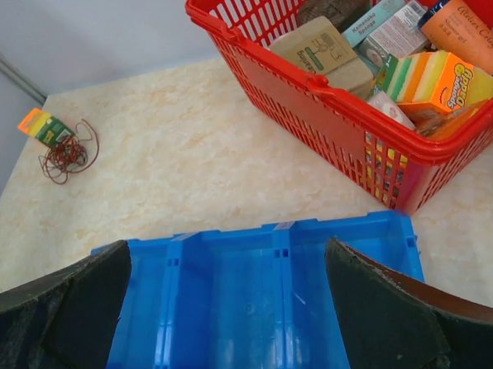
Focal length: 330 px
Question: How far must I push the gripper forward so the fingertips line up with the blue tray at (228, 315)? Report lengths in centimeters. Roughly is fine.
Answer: About 11 centimeters.

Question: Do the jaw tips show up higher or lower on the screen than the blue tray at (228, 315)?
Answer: Higher.

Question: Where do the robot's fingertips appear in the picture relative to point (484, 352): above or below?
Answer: Above.

